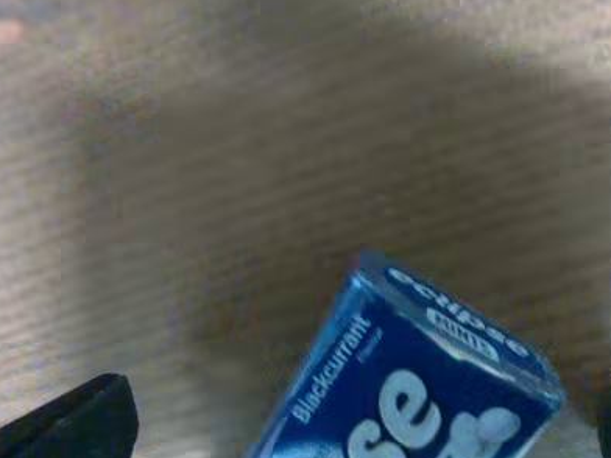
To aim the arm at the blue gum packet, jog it 1.0 centimetres to the right and 1.5 centimetres up.
